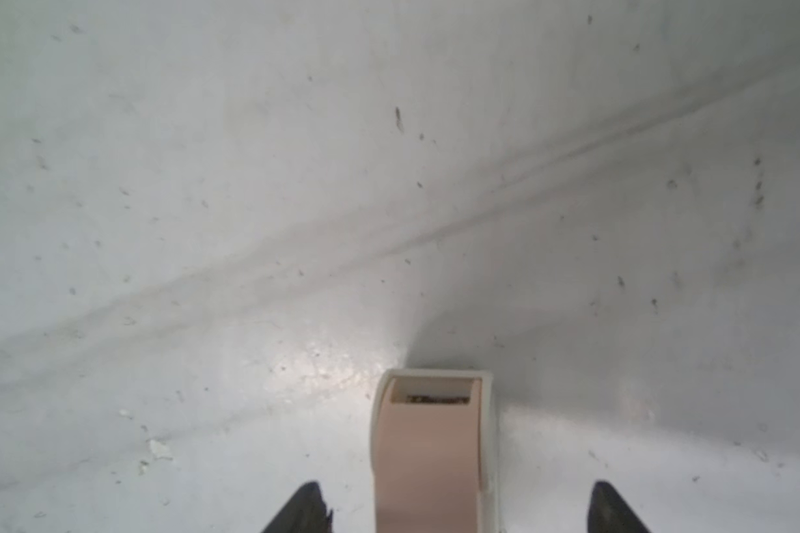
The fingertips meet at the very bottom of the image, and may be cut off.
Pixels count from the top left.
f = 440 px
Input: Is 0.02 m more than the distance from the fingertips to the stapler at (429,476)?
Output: yep
